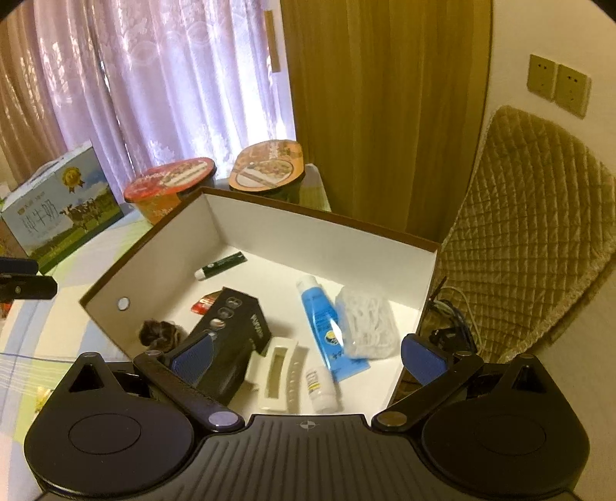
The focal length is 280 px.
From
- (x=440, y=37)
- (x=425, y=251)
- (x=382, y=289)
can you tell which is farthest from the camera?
(x=440, y=37)

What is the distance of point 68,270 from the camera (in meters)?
0.484

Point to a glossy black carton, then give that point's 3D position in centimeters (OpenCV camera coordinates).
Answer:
(231, 339), at (-7.4, 7.1, 26.8)

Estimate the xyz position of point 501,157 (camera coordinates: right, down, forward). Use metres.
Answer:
(0.436, -0.244, 0.507)

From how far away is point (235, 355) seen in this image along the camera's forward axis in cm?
28.0

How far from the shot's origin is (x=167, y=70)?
1015 millimetres

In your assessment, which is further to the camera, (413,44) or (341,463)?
(413,44)

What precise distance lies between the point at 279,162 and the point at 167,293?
28.8 centimetres

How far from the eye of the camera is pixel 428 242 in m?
0.278

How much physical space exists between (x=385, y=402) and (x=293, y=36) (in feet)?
2.063

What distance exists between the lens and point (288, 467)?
0.143 ft

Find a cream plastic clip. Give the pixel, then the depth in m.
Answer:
[279, 374], 0.297 m

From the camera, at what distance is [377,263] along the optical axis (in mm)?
331

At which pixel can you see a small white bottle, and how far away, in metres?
(322, 389), 0.273 metres

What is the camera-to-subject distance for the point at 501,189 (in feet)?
1.736

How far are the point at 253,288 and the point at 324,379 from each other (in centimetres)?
17.9

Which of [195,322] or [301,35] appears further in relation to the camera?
[301,35]

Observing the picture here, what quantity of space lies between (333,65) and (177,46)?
985 millimetres

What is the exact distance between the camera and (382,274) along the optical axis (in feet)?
1.113

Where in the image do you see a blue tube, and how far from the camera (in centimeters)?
(322,323), 33.9 centimeters

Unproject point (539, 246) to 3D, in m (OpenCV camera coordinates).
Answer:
(0.461, -0.041, 0.434)
